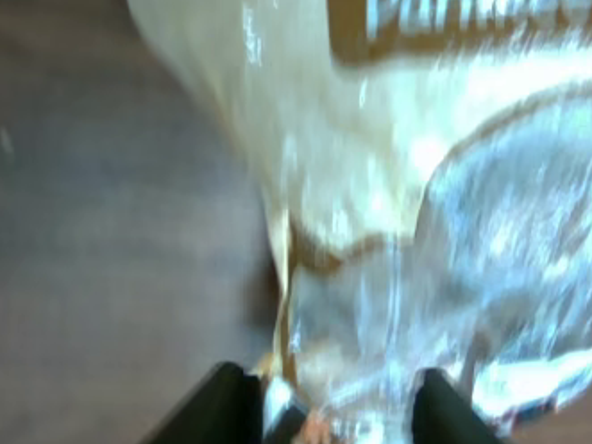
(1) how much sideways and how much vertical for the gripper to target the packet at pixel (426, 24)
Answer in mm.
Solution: right by 23, then up by 48
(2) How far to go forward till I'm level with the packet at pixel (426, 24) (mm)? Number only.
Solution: 64
